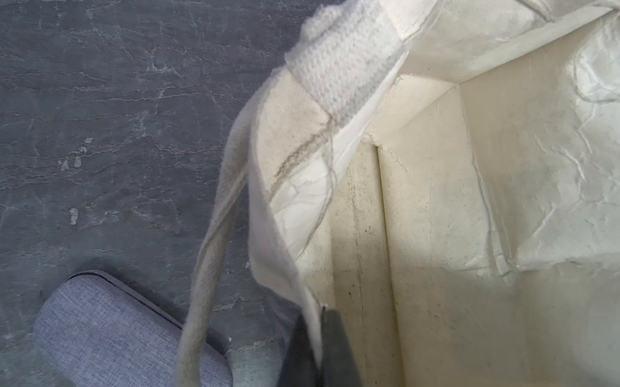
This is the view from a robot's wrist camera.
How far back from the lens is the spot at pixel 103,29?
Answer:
roughly 12.4 in
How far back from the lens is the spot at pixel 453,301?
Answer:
roughly 11.0 in
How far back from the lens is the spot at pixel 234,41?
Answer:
roughly 14.1 in
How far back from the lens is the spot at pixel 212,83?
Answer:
roughly 13.3 in
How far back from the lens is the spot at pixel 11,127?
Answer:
roughly 10.8 in
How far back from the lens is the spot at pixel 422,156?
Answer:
roughly 12.0 in
